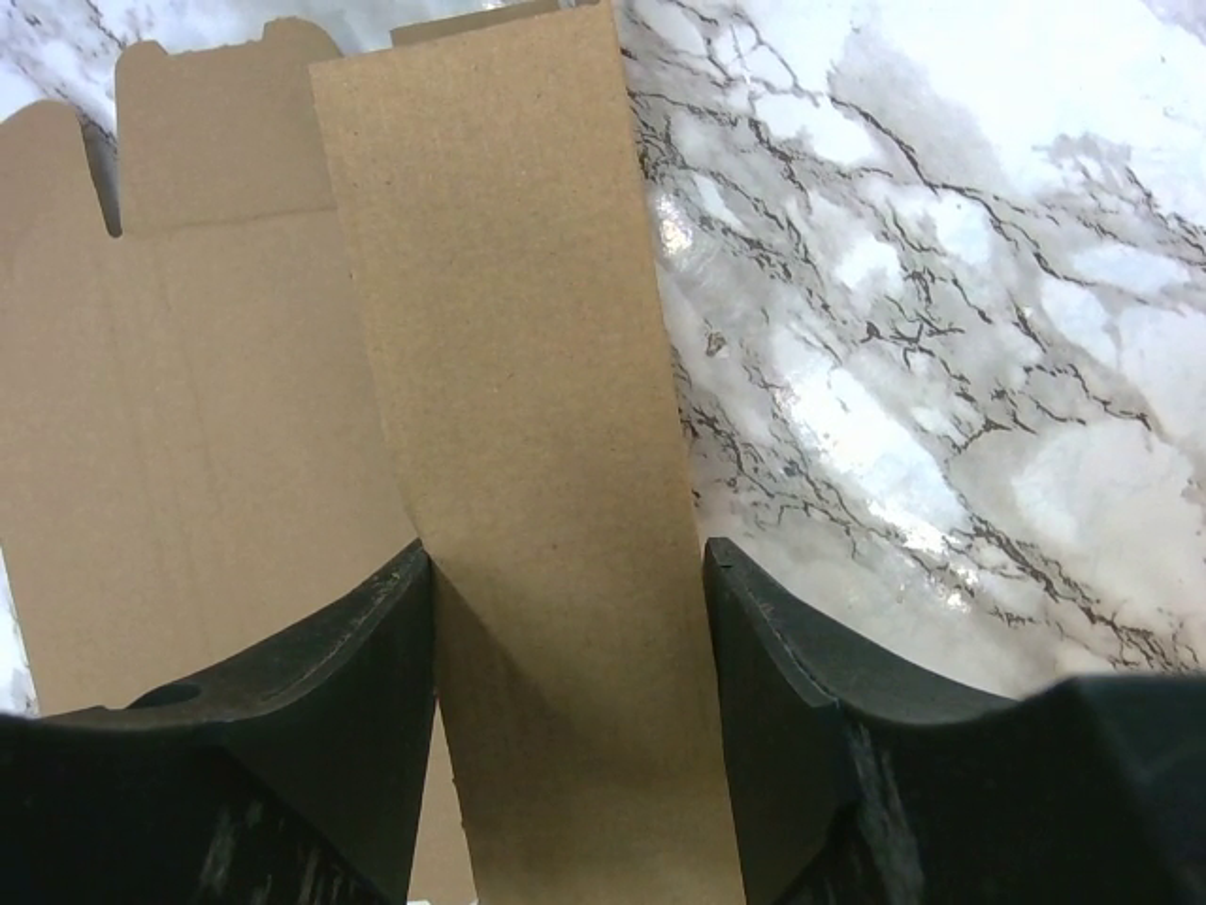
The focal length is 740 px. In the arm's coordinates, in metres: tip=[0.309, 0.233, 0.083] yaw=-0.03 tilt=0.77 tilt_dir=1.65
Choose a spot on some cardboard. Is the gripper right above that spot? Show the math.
Cardboard: at (492, 202)
Spot straight below the gripper: (577, 554)
Offset right in the picture ≈ -0.010 m
Offset up in the picture ≈ 0.064 m
Picture right, in the arm's axes = (cos(yaw), sin(yaw)) = (cos(-0.03), sin(-0.03)) = (1.000, -0.030)
Picture up, in the arm's axes = (-sin(yaw), cos(yaw)) = (0.030, 1.000)
Move = offset right × picture right + offset up × picture up = -0.010 × (1.000, -0.030) + 0.064 × (0.030, 1.000) = (-0.008, 0.064) m
Target = tip + move = (0.309, 0.233) + (-0.008, 0.064) = (0.301, 0.297) m
Length of the move = √((-0.008)² + 0.064²) = 0.064 m
Lined up (within 0.02 m)? 0.064 ≥ 0.02, so no
